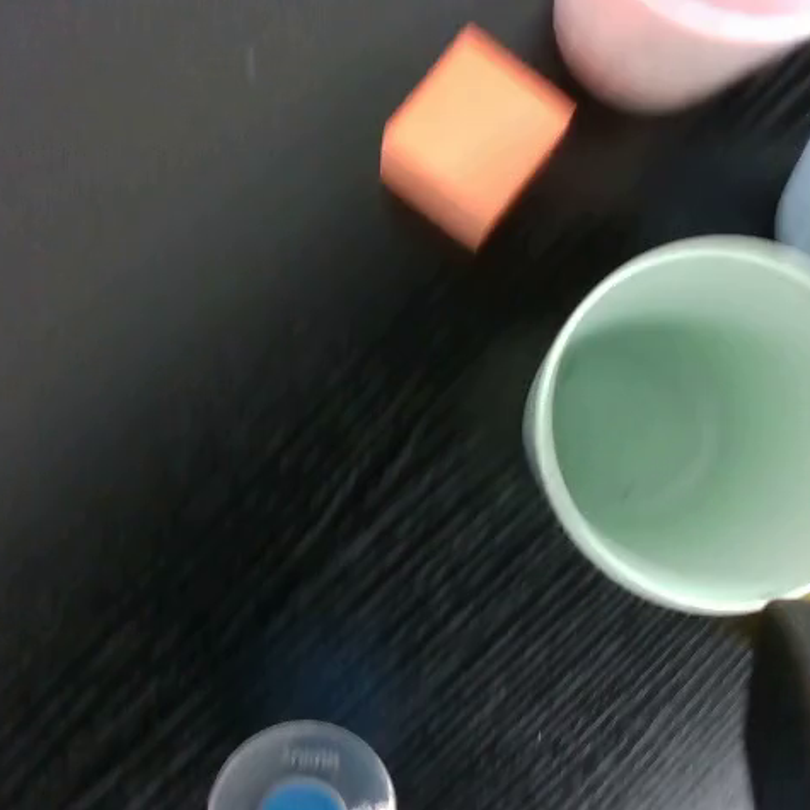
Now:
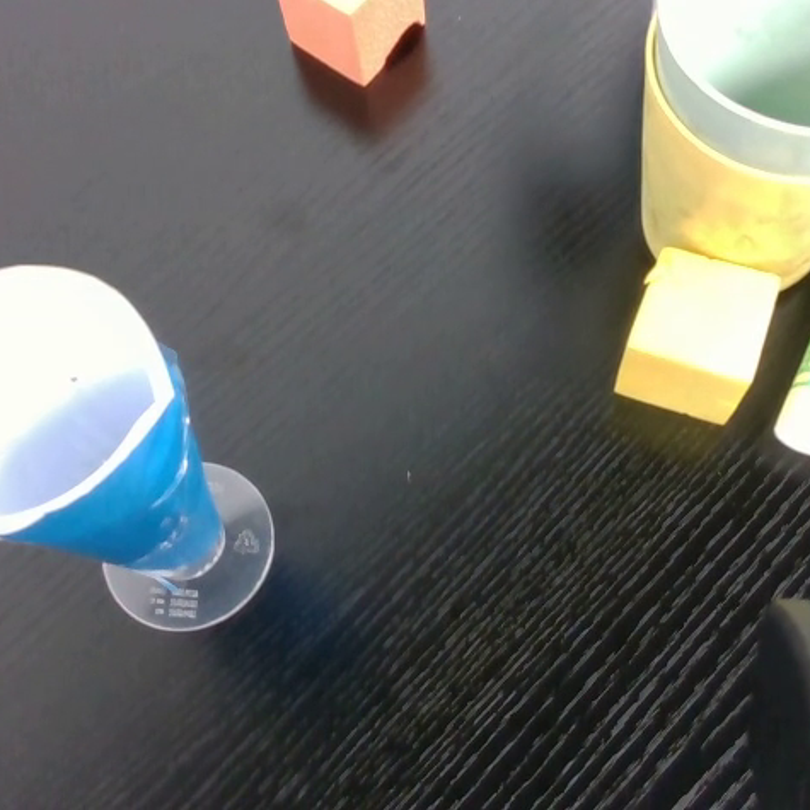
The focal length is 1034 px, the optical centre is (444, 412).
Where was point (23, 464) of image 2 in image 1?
out of view
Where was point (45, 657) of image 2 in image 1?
out of view
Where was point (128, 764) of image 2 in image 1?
out of view
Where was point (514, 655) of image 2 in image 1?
out of view
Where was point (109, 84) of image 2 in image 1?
[146, 155]
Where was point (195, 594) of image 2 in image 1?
out of view
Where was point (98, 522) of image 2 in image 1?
out of view
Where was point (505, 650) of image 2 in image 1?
out of view
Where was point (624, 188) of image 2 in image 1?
hidden
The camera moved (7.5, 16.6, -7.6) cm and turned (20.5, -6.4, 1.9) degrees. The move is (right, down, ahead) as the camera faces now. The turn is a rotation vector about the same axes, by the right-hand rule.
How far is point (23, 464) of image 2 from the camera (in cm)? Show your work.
Same point in image 1: out of view, so can't triangulate
Estimated depth: about 23.3 cm
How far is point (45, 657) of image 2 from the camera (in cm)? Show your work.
Same point in image 1: out of view, so can't triangulate
Estimated depth: about 31.0 cm
